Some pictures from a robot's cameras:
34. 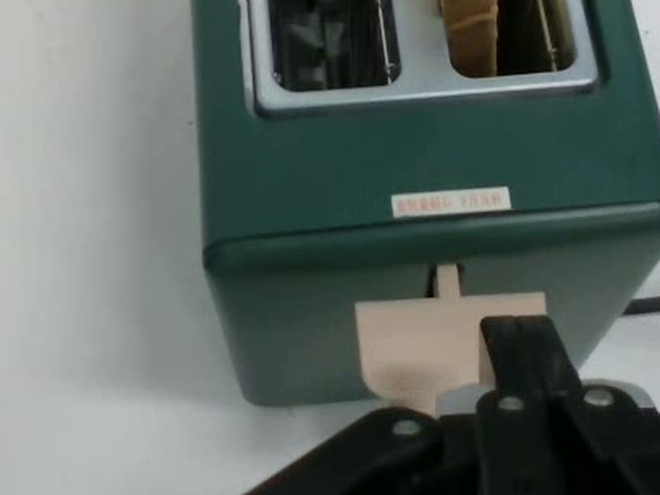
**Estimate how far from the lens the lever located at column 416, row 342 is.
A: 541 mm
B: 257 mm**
B

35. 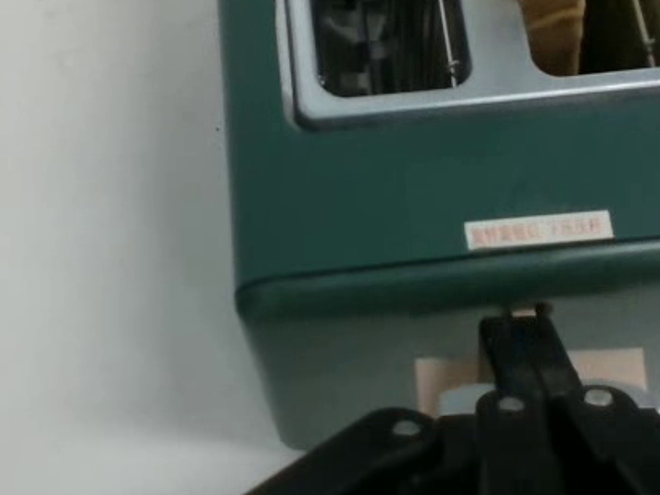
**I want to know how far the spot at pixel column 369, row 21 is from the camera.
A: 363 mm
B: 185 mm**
A

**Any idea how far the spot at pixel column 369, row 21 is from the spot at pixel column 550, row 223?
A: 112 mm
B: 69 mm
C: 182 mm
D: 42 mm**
C

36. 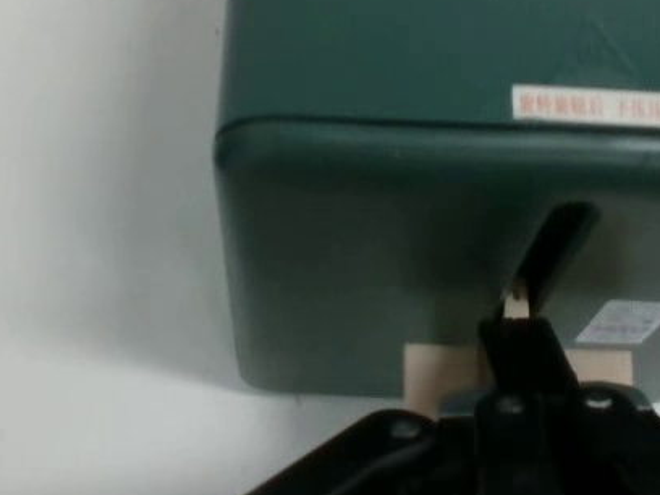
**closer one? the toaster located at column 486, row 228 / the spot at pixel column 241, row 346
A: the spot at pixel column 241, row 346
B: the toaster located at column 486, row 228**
B

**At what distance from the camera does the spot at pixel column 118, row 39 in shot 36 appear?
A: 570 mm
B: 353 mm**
B

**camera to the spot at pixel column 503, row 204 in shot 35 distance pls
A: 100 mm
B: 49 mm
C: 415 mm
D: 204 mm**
D

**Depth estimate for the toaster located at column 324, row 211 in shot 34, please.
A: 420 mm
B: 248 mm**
B

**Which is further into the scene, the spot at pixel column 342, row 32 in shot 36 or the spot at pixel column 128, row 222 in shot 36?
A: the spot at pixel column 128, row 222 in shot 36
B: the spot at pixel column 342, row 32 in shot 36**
A

